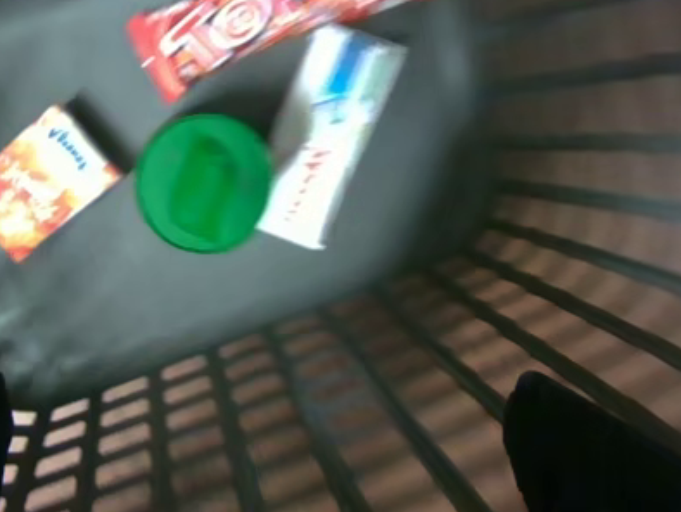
Query: What's the horizontal offset of the orange-red snack wrapper at 49,175 from the tool tip in this view?
Result: The sideways correction needed to align the end effector with the orange-red snack wrapper at 49,175 is 11.0 cm to the left.
Query: Question for the scene: gripper goes 15 cm ahead in its facing direction — is the orange-red snack wrapper at 49,175 still beyond it? Answer yes or no.
Result: Yes.
